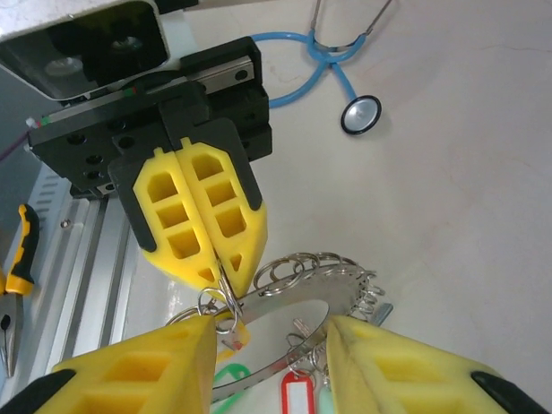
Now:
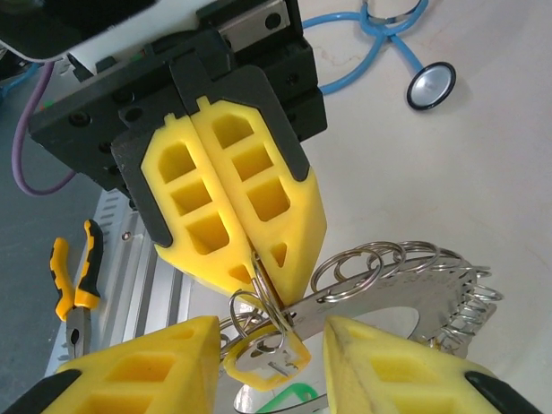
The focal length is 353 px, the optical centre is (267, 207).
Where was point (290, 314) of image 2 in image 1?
[240, 305]
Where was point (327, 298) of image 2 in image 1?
[265, 293]
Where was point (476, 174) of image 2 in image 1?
[389, 194]
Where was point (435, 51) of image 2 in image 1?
[367, 83]
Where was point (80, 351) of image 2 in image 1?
[10, 338]
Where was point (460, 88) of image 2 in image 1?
[384, 120]
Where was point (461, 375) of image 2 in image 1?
on the gripper
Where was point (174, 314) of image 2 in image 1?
[113, 300]
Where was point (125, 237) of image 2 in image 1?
[63, 224]
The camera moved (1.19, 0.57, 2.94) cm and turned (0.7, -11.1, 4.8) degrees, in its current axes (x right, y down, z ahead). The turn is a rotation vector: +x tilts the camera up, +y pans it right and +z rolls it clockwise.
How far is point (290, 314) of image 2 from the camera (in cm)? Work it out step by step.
Same point in image 1: (240, 305)
Lens distortion: small
With the camera's turn undone = (240, 305) rotated by (-0.7, 11.1, -4.8) degrees = (317, 309)
Disparity in x = 317 - 290 = 27 px
Pixels from centre = 317 - 267 = 50 px
Depth = (focal length * move right - pixels from centre * move ahead) / disparity = (353 * 1.19 - 50 * 2.94) / 27 = (420.07 - 147) / 27 = 273.07 / 27 = 10.1 cm
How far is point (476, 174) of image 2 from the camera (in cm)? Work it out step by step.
Same point in image 1: (389, 194)
Lens distortion: small
With the camera's turn undone = (389, 194) rotated by (-0.7, 11.1, -4.8) degrees = (470, 183)
Disparity in y = 183 - 174 = 9 px, too small to triangulate
Estimated depth: about 27.1 cm
